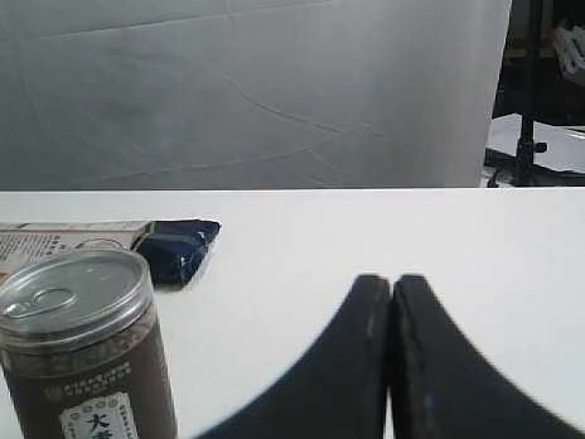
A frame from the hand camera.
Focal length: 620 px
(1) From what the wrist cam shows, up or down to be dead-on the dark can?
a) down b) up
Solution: a)
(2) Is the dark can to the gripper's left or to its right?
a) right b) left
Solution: b)
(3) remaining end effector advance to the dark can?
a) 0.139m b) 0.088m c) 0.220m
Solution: a)
